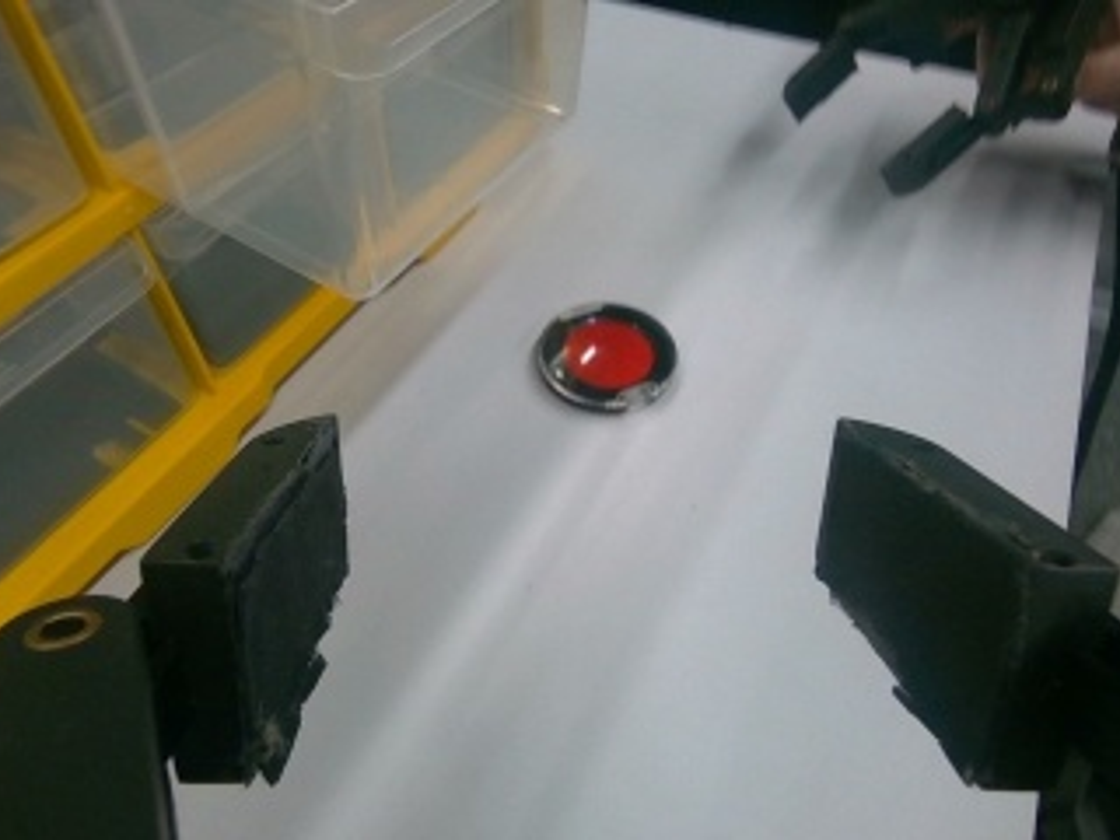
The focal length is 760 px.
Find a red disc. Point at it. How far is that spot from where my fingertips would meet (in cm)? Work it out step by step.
Where the fingertips would meet: pixel (586, 463), depth ~ 11.2 cm
Red disc: pixel (607, 348), depth ~ 33.9 cm
Forward = object depth - fingertip depth = 33.9 - 11.2 = 22.7 cm
Right of the fingertips ~ 3.1 cm
Down from the fingertips ~ -3.8 cm
Distance = sqrt(forward**2 + right**2 + down**2) = sqrt(22.7**2 + 3.1**2 + (-3.8)**2) = 23.2 cm
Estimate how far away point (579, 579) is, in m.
0.279
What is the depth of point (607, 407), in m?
0.323
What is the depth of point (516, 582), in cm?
27.9
